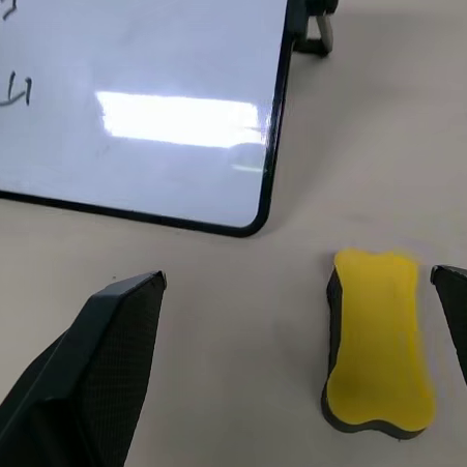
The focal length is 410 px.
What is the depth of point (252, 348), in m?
0.159
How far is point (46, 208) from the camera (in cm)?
19.4
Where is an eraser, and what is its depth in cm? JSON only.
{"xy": [377, 343], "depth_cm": 14.7}
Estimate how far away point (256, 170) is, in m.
0.176
